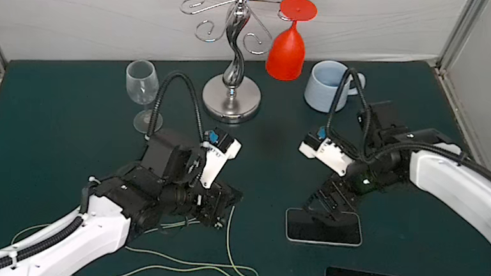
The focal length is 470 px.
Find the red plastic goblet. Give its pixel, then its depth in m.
(285, 61), 0.998 m
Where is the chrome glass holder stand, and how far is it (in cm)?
(234, 96), 115.2 cm
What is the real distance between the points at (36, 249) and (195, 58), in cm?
87.7
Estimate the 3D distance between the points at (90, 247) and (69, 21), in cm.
74.9
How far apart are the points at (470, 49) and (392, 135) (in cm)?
67.3
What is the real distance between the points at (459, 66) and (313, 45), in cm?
39.7
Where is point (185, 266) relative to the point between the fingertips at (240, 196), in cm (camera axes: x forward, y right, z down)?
7.2, -9.9, 14.8
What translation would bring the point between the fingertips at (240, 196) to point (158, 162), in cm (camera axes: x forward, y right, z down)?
-16.9, -12.6, -7.9
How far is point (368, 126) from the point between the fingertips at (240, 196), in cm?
24.7
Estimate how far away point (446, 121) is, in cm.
114.4
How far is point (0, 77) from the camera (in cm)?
123.4
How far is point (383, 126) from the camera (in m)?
0.740
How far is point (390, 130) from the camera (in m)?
0.737
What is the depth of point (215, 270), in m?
0.888
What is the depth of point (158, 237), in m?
0.932
